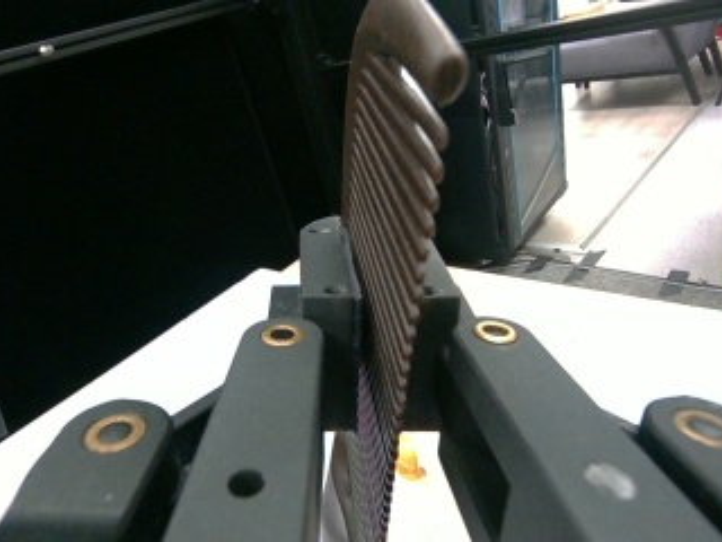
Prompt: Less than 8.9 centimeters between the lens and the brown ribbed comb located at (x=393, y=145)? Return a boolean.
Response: true

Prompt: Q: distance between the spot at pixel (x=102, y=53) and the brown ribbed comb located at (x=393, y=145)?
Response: 121 centimeters

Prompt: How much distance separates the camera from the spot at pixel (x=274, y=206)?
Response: 147 centimeters

